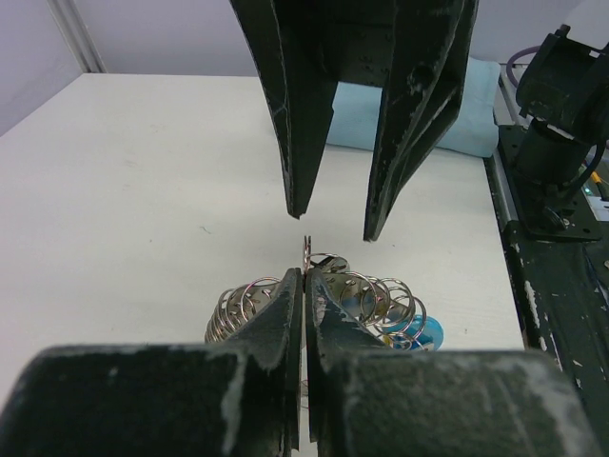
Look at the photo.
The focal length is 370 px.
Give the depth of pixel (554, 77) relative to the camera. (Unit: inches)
12.9 in
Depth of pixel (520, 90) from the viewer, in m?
0.352 m
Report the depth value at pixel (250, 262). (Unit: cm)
36.9 cm
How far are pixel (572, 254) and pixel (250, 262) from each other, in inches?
12.2 in
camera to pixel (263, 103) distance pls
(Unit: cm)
58.8 cm
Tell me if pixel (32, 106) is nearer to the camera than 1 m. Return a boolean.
true
